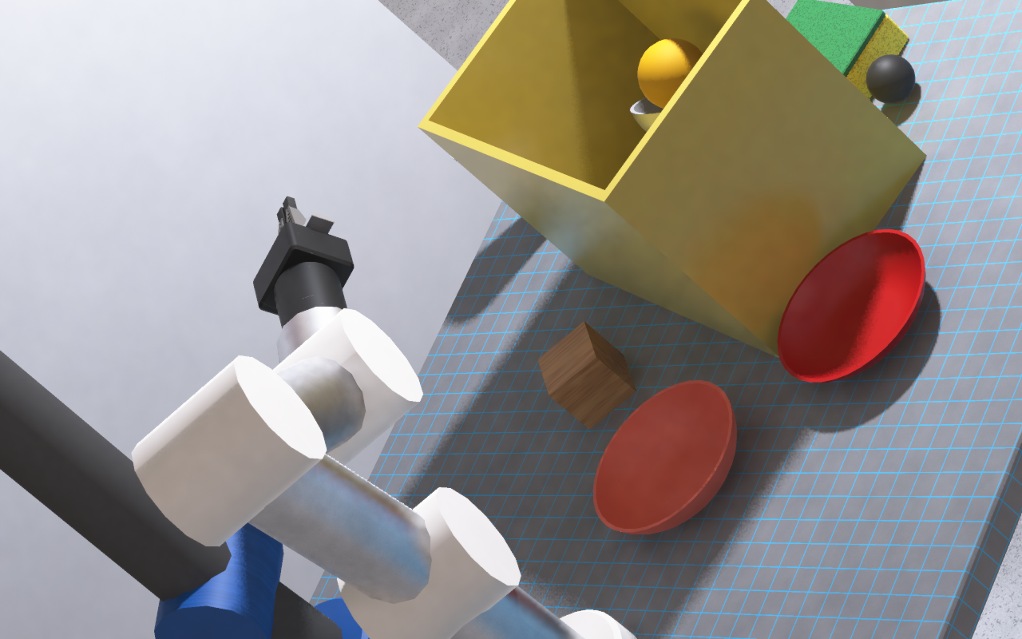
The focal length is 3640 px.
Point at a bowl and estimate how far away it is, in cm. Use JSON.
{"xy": [853, 307], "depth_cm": 282.8}
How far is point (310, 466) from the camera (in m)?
2.52
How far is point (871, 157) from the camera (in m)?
2.85
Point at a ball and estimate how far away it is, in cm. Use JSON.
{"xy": [666, 69], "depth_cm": 287.2}
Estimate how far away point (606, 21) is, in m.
3.05
